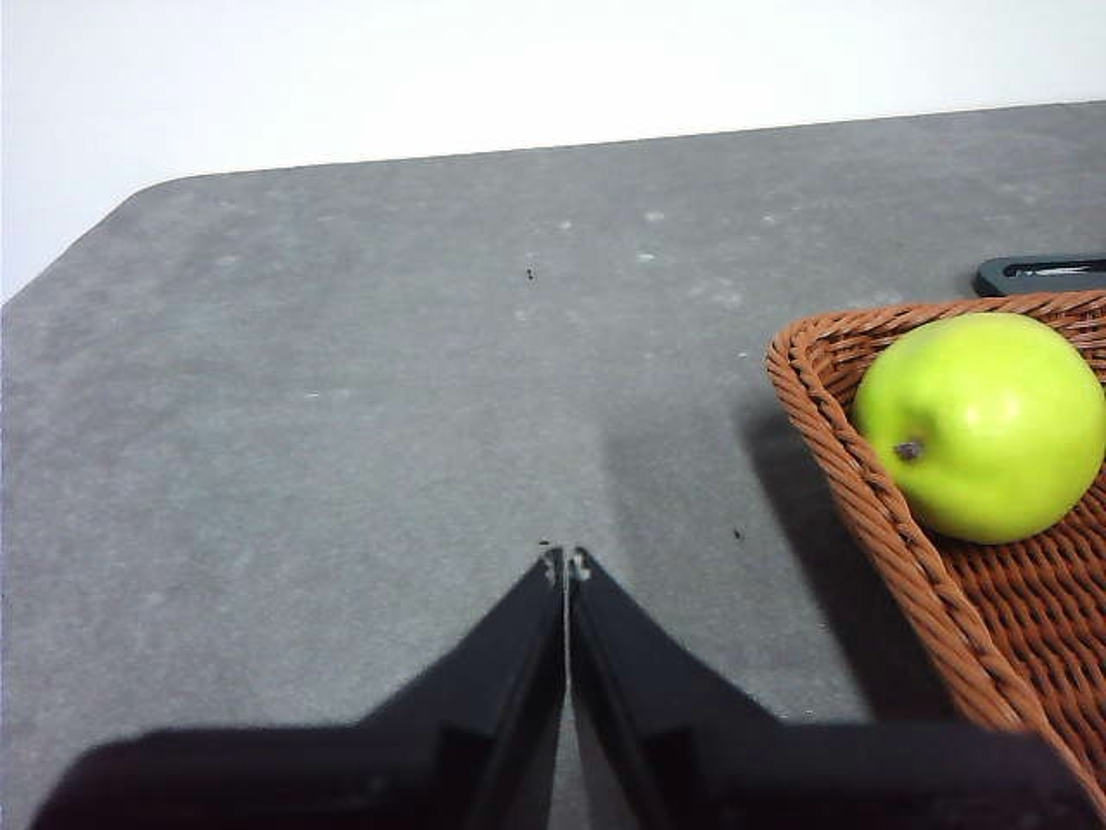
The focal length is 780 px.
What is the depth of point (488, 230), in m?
0.568
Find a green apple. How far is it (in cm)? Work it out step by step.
Location: (984, 424)
Edges: (921, 328), (1060, 519)
Size in the image = √((1060 − 921)² + (519 − 328)²) = 236 px
True size ≈ 7.1 cm
Depth = focal length × true size ÷ size in the image = 780 × 7.1 ÷ 236 = 23.5 cm
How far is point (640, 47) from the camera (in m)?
0.669
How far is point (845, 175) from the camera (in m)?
0.616
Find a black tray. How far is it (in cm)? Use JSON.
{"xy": [1041, 275], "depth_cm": 44.7}
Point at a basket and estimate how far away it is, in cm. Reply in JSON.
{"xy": [864, 502], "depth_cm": 21.3}
